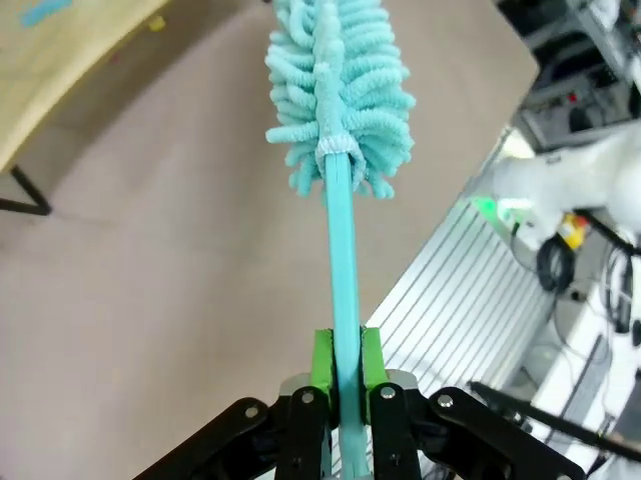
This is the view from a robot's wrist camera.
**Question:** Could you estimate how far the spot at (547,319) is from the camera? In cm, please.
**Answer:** 81.8 cm

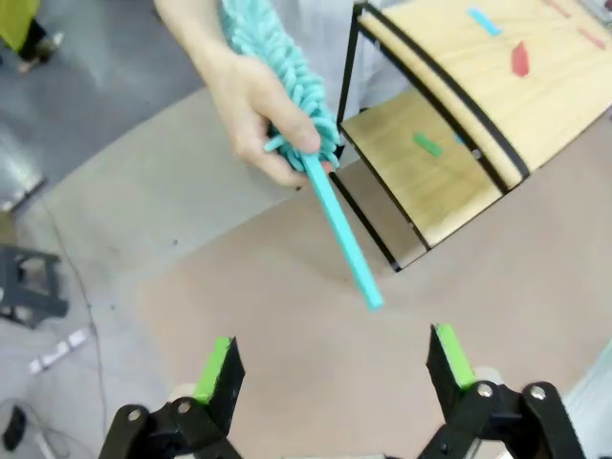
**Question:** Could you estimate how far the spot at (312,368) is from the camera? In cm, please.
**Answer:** 50.8 cm

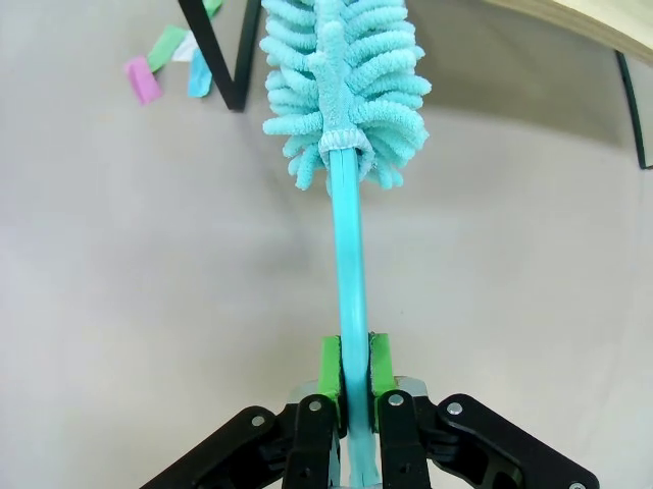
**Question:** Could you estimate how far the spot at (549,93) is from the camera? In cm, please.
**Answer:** 28.1 cm

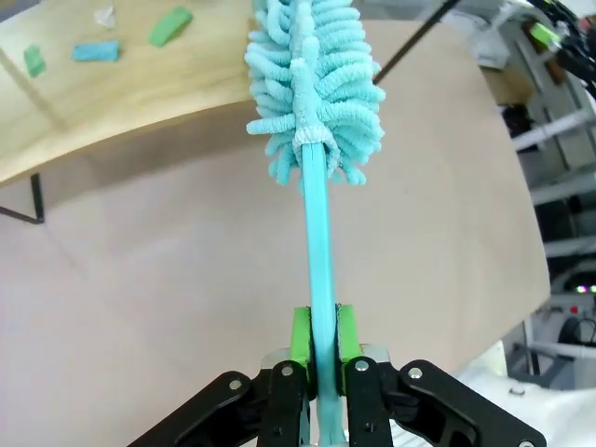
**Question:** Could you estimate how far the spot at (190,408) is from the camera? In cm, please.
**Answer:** 8.7 cm

